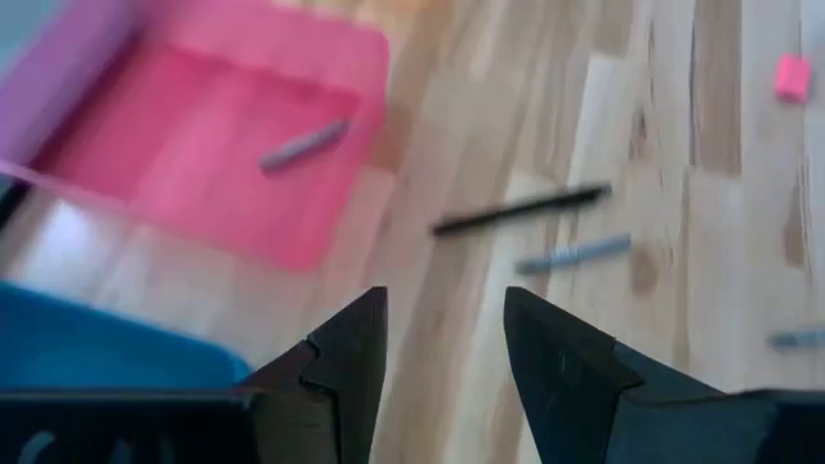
Which vertical edge of the frame is the closest one to the pink bin at pixel column 241, row 72, right or left? Left
Which side should I shove the pink eraser from, right or left, so it slides out of the frame across the closer side edge? Left
